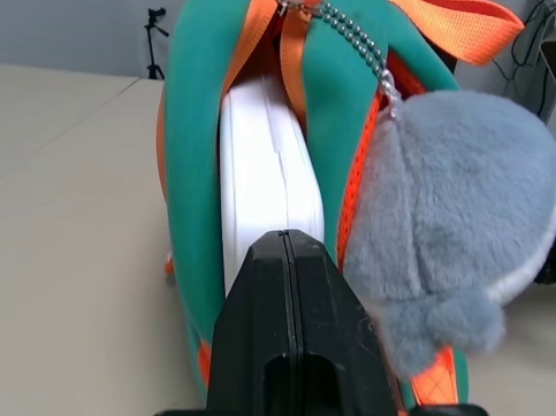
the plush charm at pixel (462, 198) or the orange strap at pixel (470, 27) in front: The plush charm
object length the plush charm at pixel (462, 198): 10 centimeters
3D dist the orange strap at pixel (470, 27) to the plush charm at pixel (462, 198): 10 centimeters
